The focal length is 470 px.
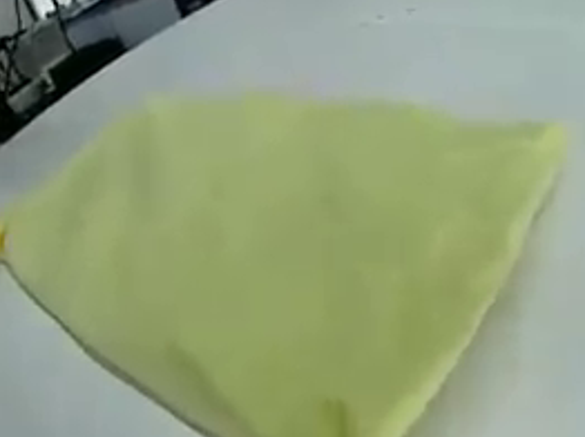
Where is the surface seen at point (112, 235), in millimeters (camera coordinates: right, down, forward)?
(-111, 9, 275)

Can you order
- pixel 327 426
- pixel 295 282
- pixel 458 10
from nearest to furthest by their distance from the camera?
pixel 327 426 → pixel 295 282 → pixel 458 10

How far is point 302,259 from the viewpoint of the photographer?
19.8cm

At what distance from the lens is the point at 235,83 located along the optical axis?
428mm

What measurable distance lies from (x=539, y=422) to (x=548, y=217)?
0.098 meters

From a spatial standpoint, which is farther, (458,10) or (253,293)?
(458,10)

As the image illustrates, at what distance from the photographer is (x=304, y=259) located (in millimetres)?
197

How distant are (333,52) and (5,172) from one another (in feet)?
1.347

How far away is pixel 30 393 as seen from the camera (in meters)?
0.204

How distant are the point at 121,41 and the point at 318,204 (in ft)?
8.392

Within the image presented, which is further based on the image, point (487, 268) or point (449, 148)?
point (449, 148)

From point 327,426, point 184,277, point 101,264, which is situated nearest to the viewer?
point 327,426

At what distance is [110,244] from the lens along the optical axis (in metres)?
0.269

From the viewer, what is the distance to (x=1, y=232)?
0.338 metres

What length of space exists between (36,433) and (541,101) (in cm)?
33.6

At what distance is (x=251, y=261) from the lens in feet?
0.684

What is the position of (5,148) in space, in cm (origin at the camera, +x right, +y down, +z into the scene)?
(-42.3, -11.0, 59.6)

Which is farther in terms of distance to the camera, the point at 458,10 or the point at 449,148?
the point at 458,10

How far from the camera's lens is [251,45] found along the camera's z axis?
1.690 ft

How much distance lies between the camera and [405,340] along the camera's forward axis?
15.0 cm

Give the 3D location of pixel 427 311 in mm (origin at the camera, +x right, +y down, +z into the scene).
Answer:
(47, 32, 156)

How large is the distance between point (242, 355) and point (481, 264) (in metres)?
0.095

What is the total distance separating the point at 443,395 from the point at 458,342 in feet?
0.062
